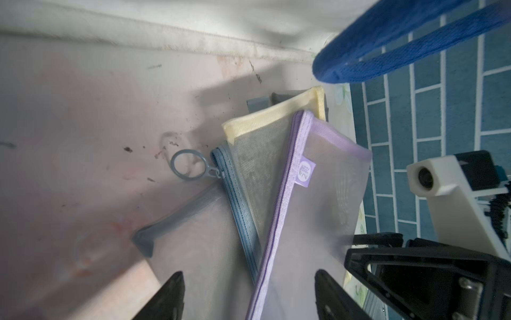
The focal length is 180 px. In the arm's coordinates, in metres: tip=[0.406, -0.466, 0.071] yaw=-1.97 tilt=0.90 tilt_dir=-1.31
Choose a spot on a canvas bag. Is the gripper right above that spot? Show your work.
Canvas bag: pixel (165, 25)
Going straight down, the gripper lands at: (200, 247)
Offset right in the image: about -0.034 m
Offset up in the image: about 0.125 m
Image right, in the arm's axes = (cos(yaw), sin(yaw)) = (cos(-1.97), sin(-1.97)) = (-0.389, -0.921)
Image up, in the arm's axes = (-sin(yaw), cos(yaw)) = (0.921, -0.389)
Move = offset right * image right + offset up * image up = -0.034 * (-0.389, -0.921) + 0.125 * (0.921, -0.389) = (0.128, -0.017) m
New position = tip + move = (0.406, -0.466) + (0.128, -0.017) = (0.534, -0.483) m
Distance to move = sqrt(0.128^2 + (-0.017)^2) = 0.129 m
Lined up (within 0.02 m)? 0.129 >= 0.02, so no
